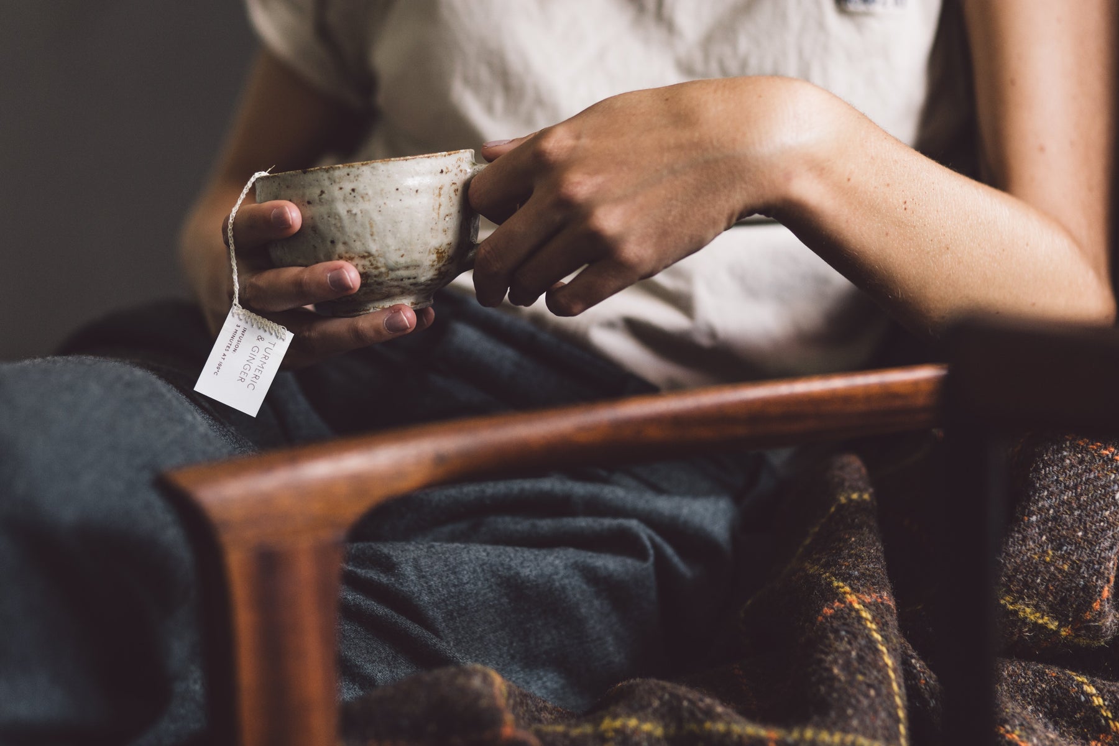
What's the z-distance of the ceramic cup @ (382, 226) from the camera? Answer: About 41.8 cm.
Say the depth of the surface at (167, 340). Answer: It's roughly 58.8 cm from the lens.
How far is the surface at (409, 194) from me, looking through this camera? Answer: The depth is 41.7 cm.
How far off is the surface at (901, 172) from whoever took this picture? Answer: I'd say 45.4 cm.
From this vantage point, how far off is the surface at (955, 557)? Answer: That's 34.7 cm.
